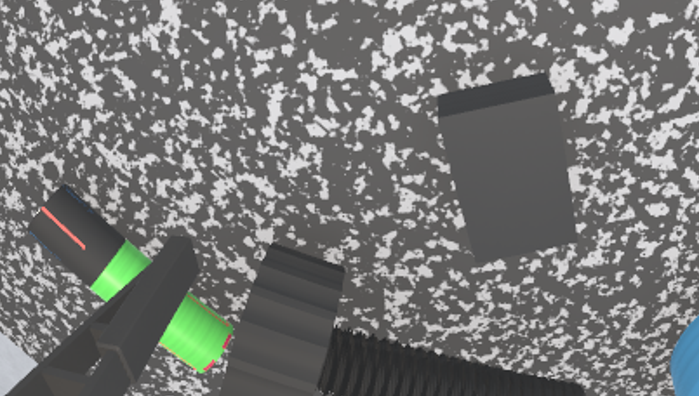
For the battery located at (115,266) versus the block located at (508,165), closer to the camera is the block.
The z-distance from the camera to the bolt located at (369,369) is 134 mm.
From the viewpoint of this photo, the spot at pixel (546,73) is 118 mm away.
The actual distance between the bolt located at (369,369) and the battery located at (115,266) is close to 74 mm.
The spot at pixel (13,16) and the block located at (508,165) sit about 133 mm from each other.
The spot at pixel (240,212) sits 151 mm from the camera.
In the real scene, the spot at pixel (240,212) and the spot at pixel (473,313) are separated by 70 mm, point to point.
